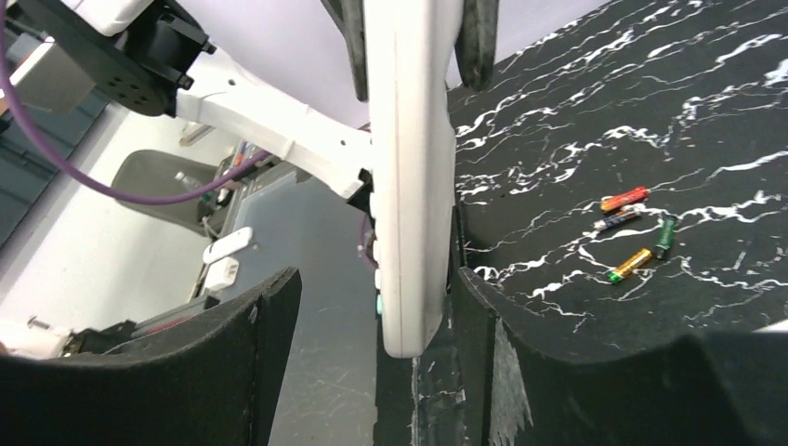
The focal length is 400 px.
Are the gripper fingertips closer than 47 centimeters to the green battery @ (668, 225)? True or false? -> True.
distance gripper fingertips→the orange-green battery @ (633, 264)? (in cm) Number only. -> 31.4
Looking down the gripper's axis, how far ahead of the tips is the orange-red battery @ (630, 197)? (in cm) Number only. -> 19.4
